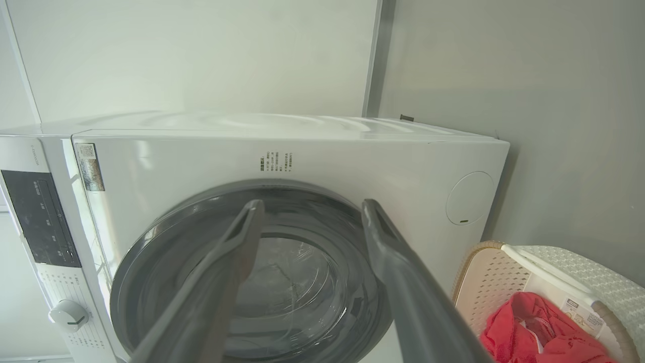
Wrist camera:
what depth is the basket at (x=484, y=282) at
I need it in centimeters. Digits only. 40.3
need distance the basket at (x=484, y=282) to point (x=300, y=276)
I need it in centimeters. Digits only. 31.8
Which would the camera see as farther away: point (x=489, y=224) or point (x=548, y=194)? point (x=489, y=224)
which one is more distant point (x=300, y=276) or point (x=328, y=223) point (x=300, y=276)
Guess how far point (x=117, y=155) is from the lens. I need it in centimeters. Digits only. 31.8
